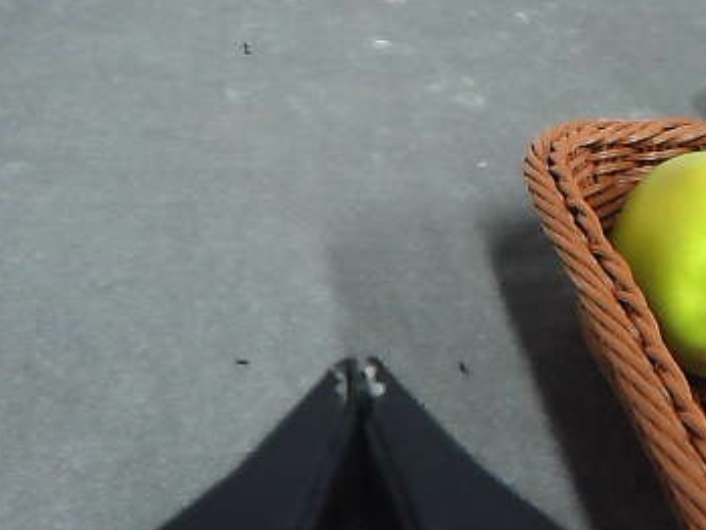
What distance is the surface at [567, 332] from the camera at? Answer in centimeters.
33.1 cm
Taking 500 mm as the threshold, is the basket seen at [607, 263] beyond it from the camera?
no
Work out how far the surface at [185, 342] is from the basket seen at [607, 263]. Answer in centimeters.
14.4 cm
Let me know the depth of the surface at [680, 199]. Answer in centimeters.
26.5 cm
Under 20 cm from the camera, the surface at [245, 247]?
no
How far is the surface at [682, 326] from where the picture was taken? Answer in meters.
0.258 m
